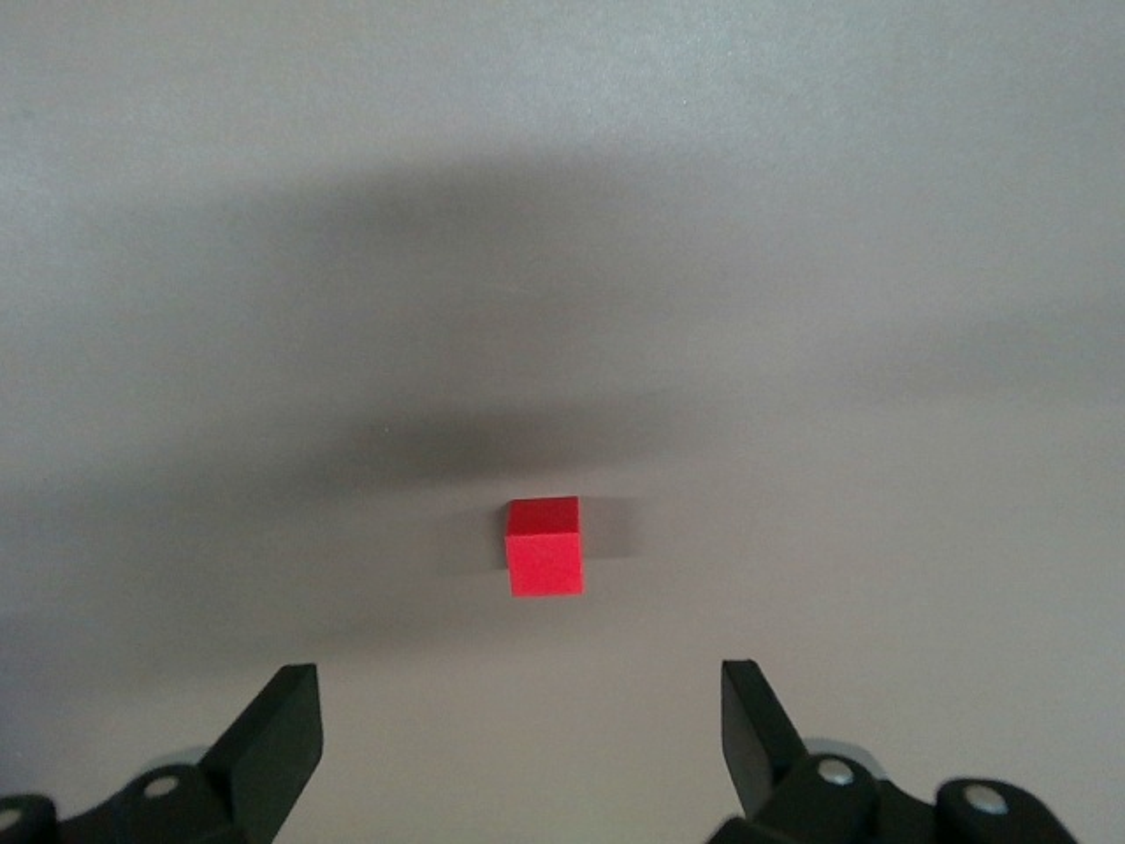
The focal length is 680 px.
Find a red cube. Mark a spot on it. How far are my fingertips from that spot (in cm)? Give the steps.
Where the fingertips would meet: at (521, 672), depth ≈ 16.4 cm
Red cube: at (545, 526), depth ≈ 32.4 cm
Forward = object depth - fingertip depth = 32.4 - 16.4 = 16.0 cm
Right of the fingertips ≈ 0.1 cm
Down from the fingertips ≈ -1.1 cm
Straight-line distance = √(forward² + right² + down²) = √(16.0² + 0.1² + (-1.1)²) = 16.0 cm
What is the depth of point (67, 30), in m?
0.263
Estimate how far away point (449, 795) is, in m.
0.432
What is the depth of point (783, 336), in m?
0.314
